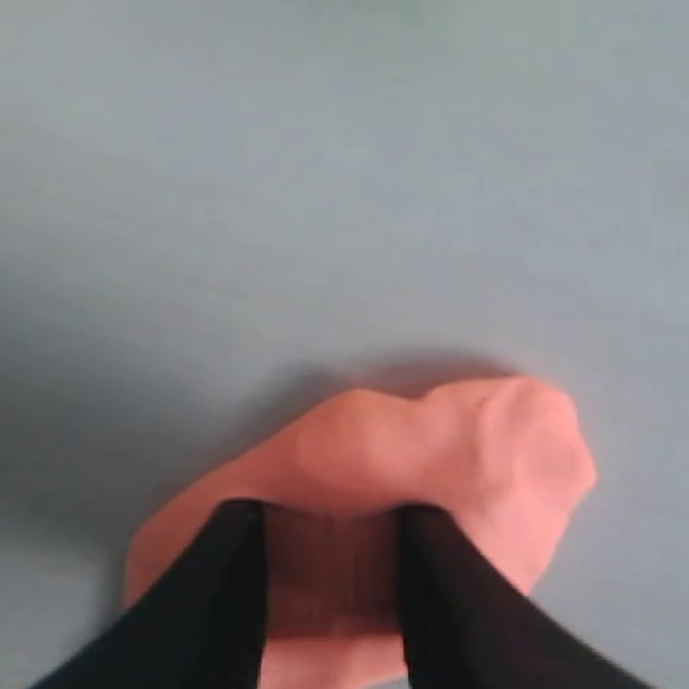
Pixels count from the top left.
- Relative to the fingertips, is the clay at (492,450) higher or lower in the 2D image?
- In the 2D image, the clay at (492,450) appears higher than the fingertips.
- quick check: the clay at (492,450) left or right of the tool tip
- Pretty sure it's right.
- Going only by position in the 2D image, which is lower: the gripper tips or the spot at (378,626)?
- The spot at (378,626) is lower in the 2D image.
